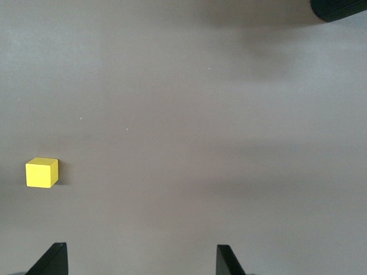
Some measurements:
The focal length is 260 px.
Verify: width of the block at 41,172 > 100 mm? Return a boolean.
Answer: False
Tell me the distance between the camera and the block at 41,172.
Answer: Approximately 511 mm
